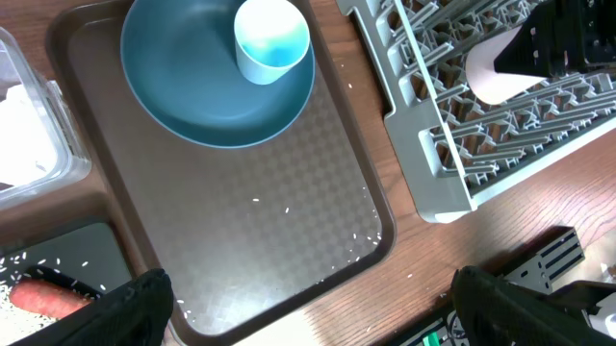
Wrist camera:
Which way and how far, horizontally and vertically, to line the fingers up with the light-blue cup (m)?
Left by 0.043 m and up by 0.068 m.

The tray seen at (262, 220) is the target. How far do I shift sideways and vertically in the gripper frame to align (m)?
Left by 0.059 m and down by 0.149 m.

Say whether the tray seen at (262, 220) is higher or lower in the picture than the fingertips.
Higher.

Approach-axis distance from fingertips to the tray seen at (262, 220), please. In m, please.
0.249 m.

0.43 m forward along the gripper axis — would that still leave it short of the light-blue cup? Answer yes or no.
No.

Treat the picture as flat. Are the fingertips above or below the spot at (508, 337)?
Above.

